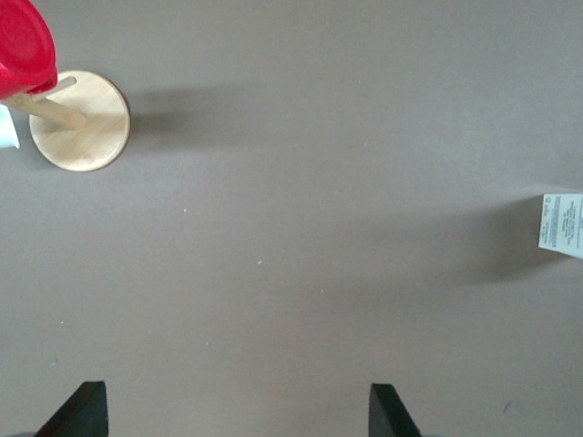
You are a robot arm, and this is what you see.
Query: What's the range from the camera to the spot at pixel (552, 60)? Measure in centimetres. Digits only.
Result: 59.0
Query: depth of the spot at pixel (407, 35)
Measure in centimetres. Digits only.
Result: 57.8
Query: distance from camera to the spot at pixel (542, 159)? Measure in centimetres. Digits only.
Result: 59.8
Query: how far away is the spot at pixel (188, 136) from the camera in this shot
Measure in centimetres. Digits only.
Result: 57.1
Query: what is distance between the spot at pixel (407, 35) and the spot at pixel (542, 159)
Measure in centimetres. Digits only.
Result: 23.7
